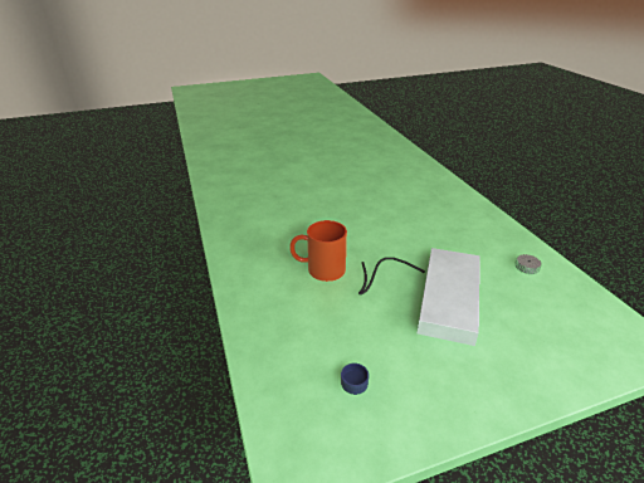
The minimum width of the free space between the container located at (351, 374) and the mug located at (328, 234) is 8.8 in.
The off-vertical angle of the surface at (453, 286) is 90 deg.
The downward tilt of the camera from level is 35 deg.
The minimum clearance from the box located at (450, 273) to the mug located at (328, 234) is 6.4 in.
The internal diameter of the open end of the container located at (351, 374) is 1.5 in.
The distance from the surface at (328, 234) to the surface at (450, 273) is 10.0 in.
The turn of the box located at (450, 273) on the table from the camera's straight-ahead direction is 17 deg.
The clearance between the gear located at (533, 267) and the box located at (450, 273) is 3.2 in.
